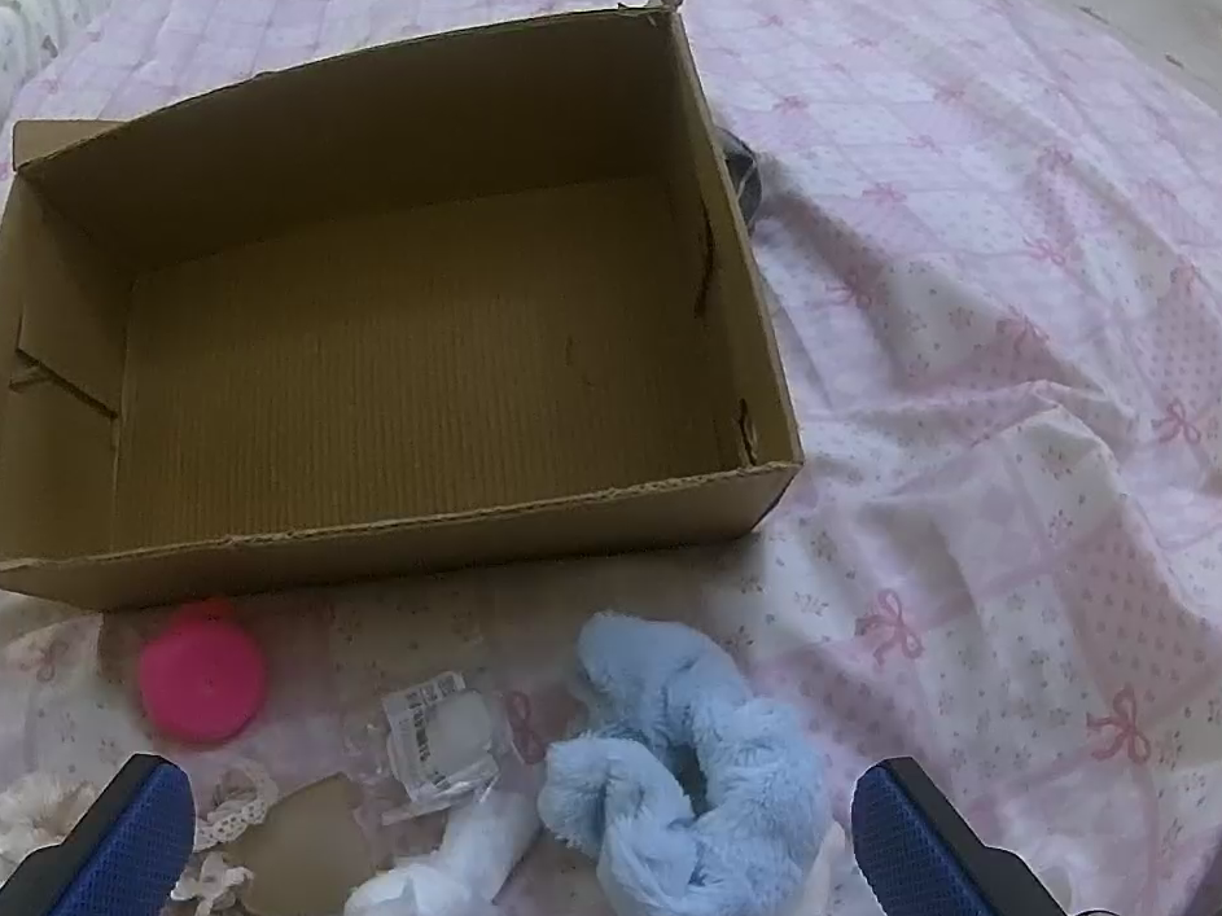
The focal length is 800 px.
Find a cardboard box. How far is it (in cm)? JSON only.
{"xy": [429, 305], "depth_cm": 33.5}
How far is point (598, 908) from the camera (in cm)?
21.3
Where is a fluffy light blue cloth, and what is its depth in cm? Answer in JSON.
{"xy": [696, 877], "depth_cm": 17.3}
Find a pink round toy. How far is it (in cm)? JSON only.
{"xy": [198, 673], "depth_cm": 25.0}
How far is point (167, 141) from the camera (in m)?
0.27
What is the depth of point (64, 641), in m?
0.29
